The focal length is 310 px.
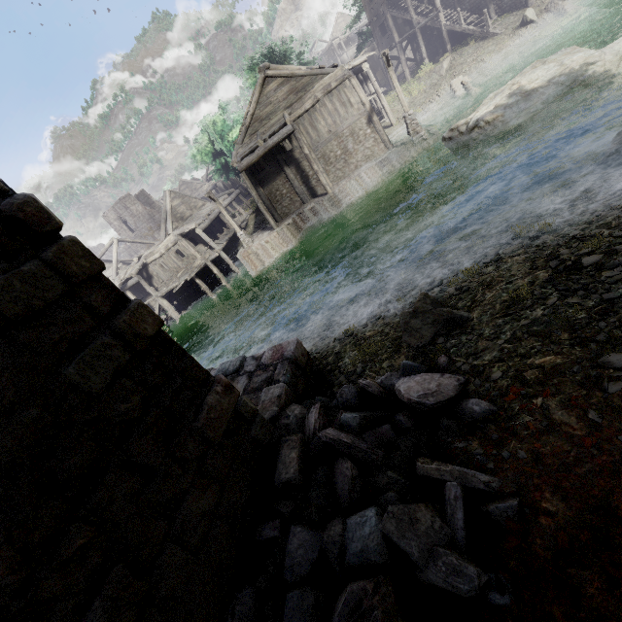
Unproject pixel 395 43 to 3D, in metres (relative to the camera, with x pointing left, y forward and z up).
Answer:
(-8.02, 29.66, 25.53)

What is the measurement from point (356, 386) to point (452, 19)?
1423 inches

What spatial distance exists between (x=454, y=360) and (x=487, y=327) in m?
0.83

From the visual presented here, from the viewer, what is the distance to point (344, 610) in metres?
2.17

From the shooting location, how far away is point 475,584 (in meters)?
2.26

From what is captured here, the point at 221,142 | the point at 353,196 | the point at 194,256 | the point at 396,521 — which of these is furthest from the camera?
the point at 221,142

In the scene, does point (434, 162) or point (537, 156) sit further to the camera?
point (434, 162)

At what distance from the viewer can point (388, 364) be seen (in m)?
5.77

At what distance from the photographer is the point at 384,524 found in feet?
8.66

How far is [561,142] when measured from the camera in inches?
422

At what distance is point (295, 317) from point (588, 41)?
21113mm

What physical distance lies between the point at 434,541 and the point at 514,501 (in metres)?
0.73

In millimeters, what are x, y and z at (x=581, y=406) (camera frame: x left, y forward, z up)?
(-2650, 3045, -937)

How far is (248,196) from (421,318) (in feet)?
173

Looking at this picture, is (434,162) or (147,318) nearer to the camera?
(147,318)

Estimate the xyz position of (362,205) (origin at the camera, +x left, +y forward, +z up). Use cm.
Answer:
(-323, 1967, 667)

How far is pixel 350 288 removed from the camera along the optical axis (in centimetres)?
1149

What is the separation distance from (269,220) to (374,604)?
74.8 ft

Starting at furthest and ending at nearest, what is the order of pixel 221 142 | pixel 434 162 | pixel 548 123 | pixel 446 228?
pixel 221 142, pixel 434 162, pixel 548 123, pixel 446 228

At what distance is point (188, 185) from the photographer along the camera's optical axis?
54219 millimetres

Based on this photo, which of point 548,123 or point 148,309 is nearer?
point 148,309

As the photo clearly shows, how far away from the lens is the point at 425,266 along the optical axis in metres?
9.02

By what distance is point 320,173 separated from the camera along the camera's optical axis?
70.1 feet
